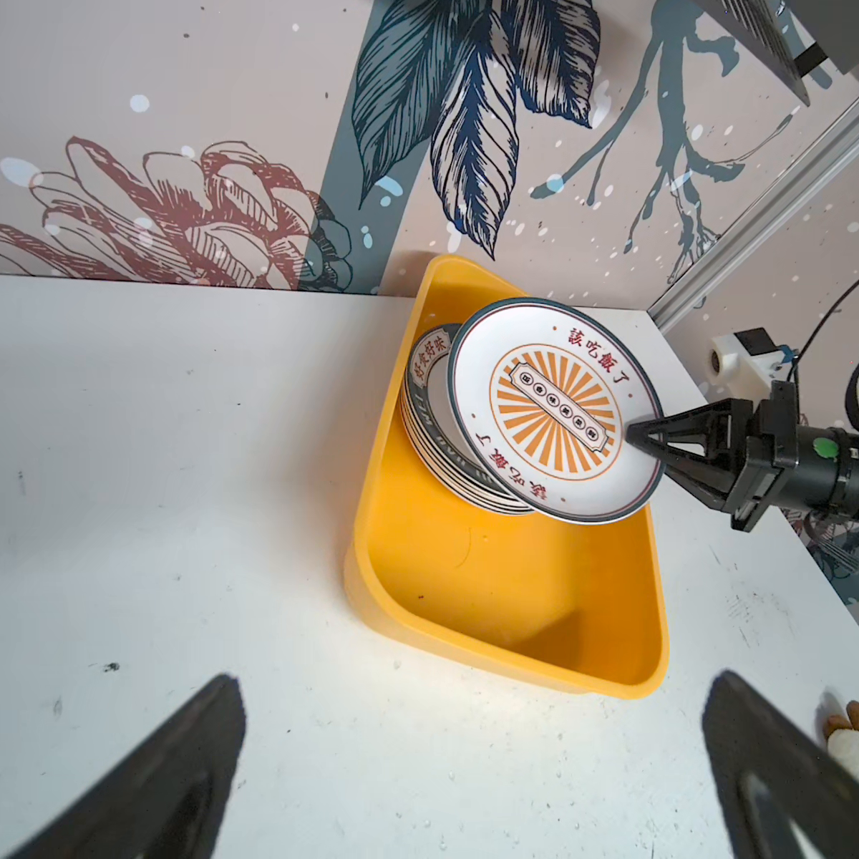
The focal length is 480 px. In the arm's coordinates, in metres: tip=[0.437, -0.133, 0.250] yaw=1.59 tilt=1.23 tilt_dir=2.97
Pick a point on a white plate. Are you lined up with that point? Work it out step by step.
White plate: pixel (553, 425)
Going straight down, the gripper lands at: (250, 808)
Gap right in the picture ≈ 0.140 m
Gap up in the picture ≈ 0.214 m
Picture right, in the arm's axes = (cos(yaw), sin(yaw)) = (cos(1.59), sin(1.59)) = (-0.019, 1.000)
Picture up, in the arm's axes = (-sin(yaw), cos(yaw)) = (-1.000, -0.019)
Move = gap right × picture right + gap up × picture up = 0.140 × (-0.019, 1.000) + 0.214 × (-1.000, -0.019) = (-0.217, 0.136) m
Target = tip + move = (0.437, -0.133) + (-0.217, 0.136) = (0.220, 0.003) m
Length of the move = √((-0.217)² + 0.136²) = 0.256 m
Lined up (within 0.02 m)? 0.256 ≥ 0.02, so no
